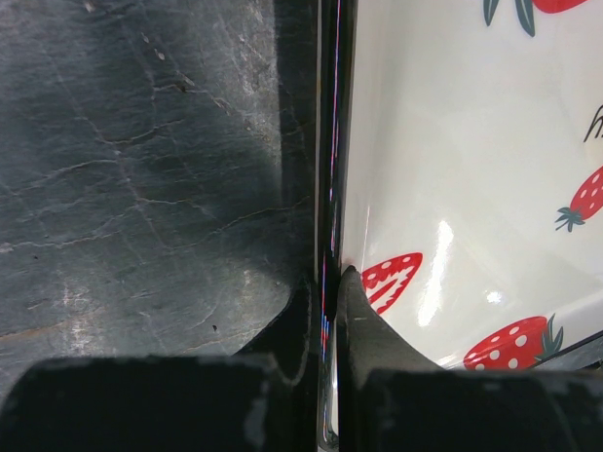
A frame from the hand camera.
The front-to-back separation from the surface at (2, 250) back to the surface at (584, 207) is 8.9 cm.
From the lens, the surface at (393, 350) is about 8.0 cm away.
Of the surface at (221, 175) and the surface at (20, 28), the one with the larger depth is the surface at (221, 175).
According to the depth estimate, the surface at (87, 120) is 9.6 cm from the camera.
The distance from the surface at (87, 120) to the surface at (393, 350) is 8.1 cm.
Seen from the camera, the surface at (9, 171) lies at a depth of 9.6 cm.
